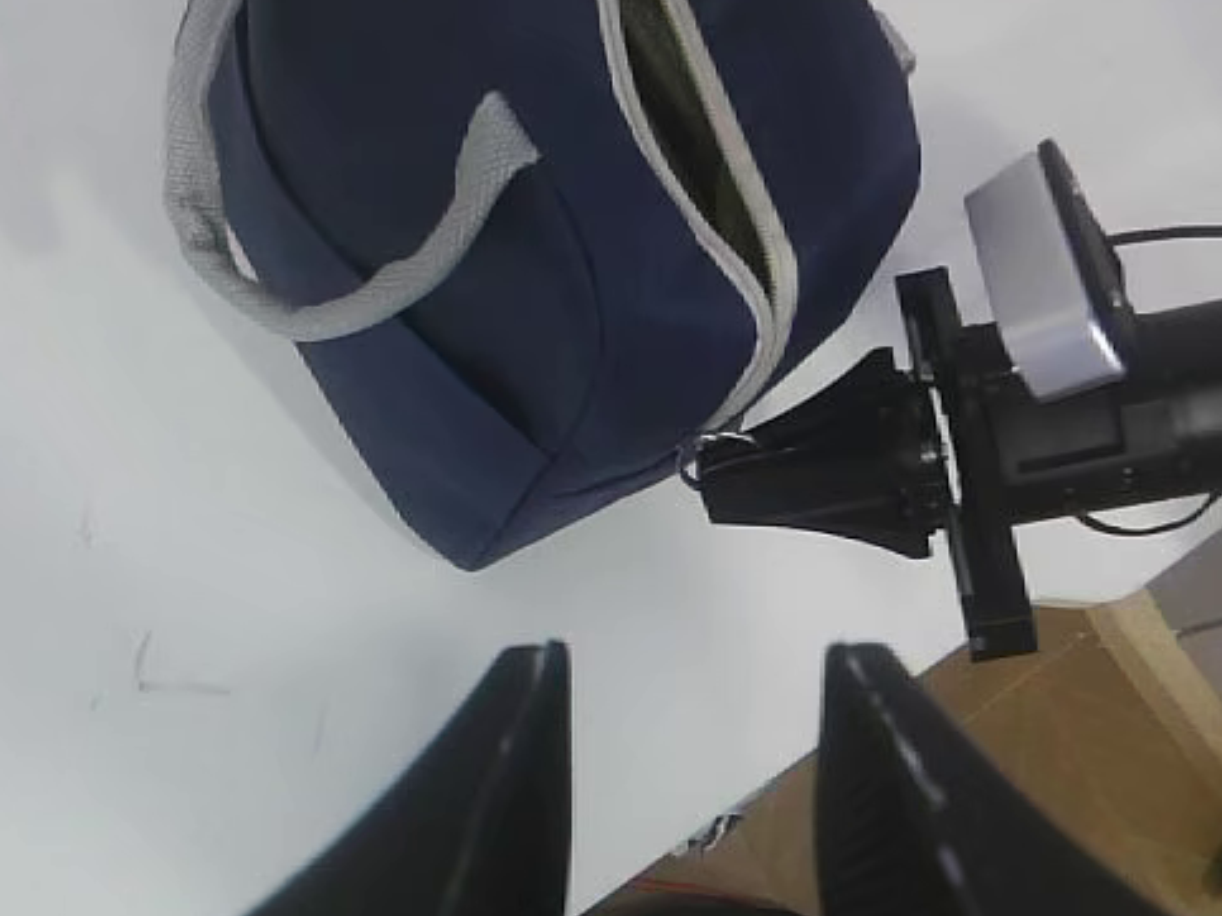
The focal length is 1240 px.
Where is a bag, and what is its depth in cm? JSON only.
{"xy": [542, 117], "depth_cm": 29.0}
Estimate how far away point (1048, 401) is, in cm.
32.1
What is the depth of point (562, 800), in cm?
11.1
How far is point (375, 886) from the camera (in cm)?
7.7
